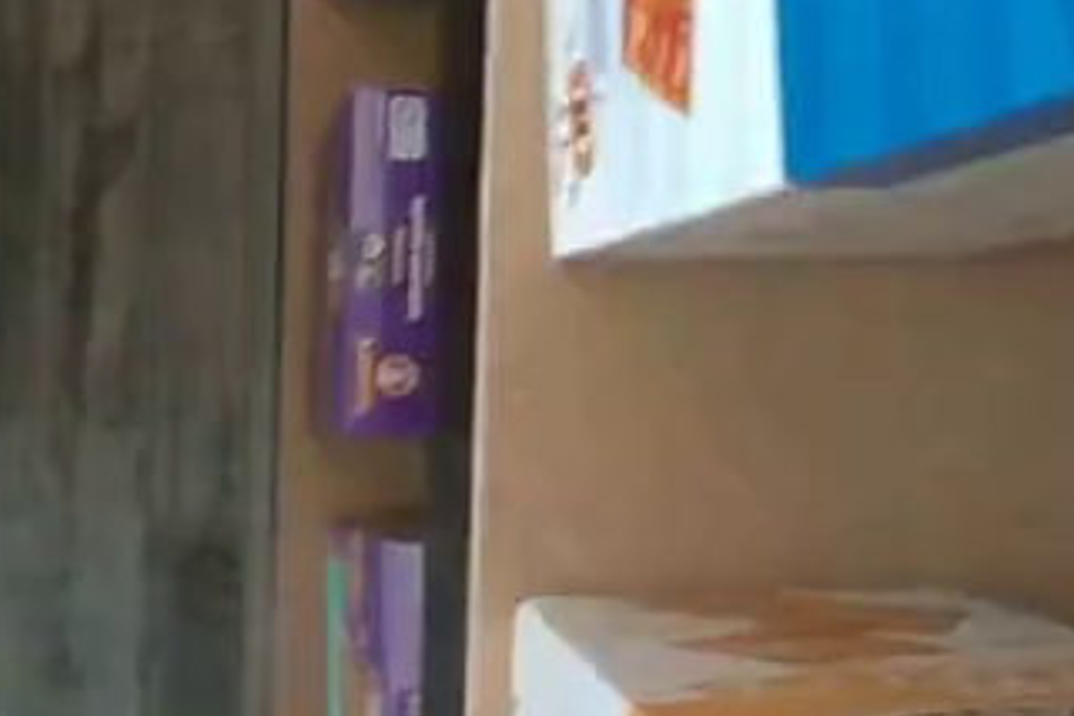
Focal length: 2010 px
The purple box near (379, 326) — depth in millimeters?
Along the camera's viewing axis, the purple box near (379, 326) is 784 millimetres out.
